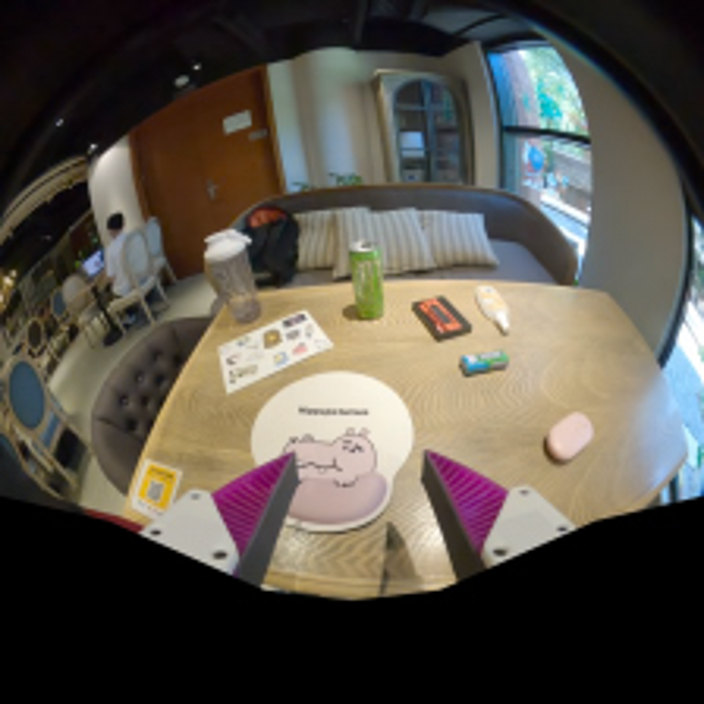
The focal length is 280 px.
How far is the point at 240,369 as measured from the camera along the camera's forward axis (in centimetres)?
48.8

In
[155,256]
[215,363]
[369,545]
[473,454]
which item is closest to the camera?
[369,545]

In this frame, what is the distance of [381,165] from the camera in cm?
231.9

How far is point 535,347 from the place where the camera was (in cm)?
43.5

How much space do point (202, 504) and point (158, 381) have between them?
83.3 cm

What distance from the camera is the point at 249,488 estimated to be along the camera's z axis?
107 millimetres

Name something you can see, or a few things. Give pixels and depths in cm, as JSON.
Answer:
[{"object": "grey cup", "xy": [234, 275], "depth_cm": 51.6}, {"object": "green can", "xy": [366, 284], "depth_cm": 49.7}, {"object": "small pink mouse", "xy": [570, 438], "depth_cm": 27.2}, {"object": "round wooden table", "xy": [473, 425], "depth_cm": 34.5}, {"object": "leaflet", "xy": [275, 347], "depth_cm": 52.3}, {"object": "yellow card", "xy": [158, 485], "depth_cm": 31.0}]

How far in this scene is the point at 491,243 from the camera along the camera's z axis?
121.6cm

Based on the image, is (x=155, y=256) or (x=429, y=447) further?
(x=155, y=256)

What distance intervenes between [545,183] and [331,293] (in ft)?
6.241

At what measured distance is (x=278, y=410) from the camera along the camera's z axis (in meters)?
0.405

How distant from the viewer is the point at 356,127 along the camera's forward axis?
79.98 inches

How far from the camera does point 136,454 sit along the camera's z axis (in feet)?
1.751

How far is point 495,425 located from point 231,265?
547 mm

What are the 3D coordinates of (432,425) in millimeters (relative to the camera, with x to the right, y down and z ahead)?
(109, 102, 357)

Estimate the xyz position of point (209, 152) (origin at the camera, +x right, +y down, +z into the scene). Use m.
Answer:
(-1.587, -2.198, 2.090)

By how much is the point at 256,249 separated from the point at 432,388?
120.2cm

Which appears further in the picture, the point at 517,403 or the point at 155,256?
the point at 155,256
